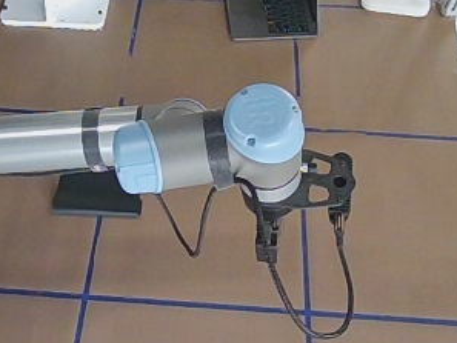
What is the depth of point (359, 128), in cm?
124.0
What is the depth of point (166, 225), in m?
1.108
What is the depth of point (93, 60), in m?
1.352
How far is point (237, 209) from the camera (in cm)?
112.4
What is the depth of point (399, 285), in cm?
103.6
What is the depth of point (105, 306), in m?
1.011
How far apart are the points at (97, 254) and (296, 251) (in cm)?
37.4
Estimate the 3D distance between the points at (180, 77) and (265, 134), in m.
0.807
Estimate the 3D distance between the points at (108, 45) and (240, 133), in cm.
90.7
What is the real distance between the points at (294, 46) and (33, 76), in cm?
62.7
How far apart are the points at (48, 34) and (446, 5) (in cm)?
99.7
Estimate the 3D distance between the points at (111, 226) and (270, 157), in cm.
62.1
